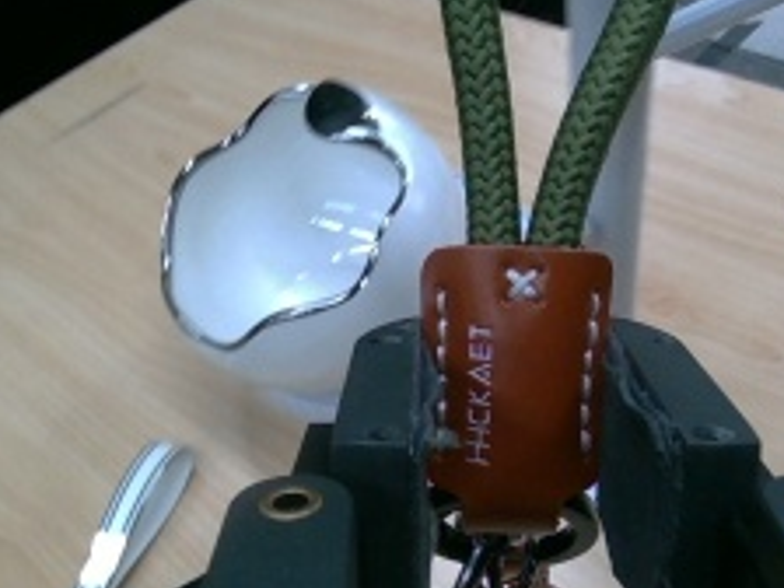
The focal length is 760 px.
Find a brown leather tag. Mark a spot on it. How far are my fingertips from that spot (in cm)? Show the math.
Where the fingertips would meet: at (510, 386), depth ≈ 11.2 cm
Brown leather tag: at (516, 299), depth ≈ 8.8 cm
Ahead = object depth − fingertip depth = 8.8 − 11.2 = -2.4 cm
Right of the fingertips ≈ -0.1 cm
Down from the fingertips ≈ -1.2 cm
Total distance = √(ahead² + right² + down²) = √((-2.4)² + (-0.1)² + (-1.2)²) = 2.7 cm
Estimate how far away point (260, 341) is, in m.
0.28
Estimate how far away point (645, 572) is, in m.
0.08
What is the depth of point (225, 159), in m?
0.35
